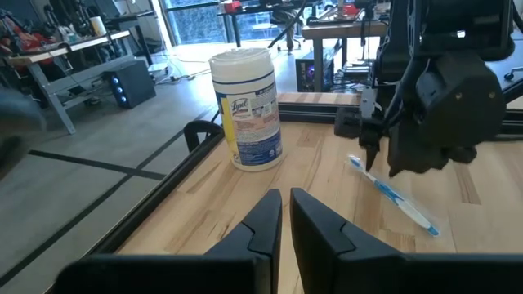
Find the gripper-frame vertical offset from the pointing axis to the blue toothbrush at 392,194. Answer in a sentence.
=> The TCP, moving up or down in the gripper's frame to center on the blue toothbrush at 392,194, needs to go 14.8cm down.
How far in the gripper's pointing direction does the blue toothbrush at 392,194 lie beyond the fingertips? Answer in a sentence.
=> Counting only the direction the gripper points, the blue toothbrush at 392,194 is ahead of the jaw tips by 26.0cm.
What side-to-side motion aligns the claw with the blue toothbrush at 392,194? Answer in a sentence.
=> The lateral offset of the blue toothbrush at 392,194 from the gripper fingertips is 18.7cm right.
